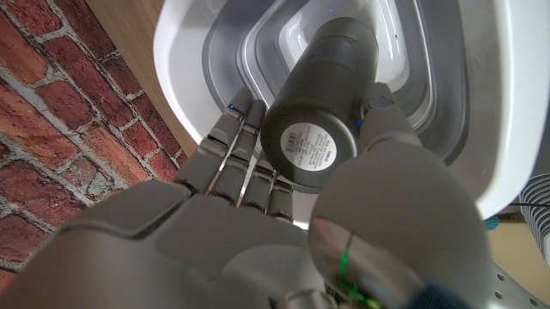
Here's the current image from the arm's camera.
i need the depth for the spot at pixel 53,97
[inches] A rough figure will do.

approx. 15 inches

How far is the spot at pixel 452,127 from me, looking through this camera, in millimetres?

approx. 154 millimetres

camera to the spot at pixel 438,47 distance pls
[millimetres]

approx. 142 millimetres

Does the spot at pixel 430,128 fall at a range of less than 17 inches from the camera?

yes

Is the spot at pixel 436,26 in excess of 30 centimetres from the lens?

no

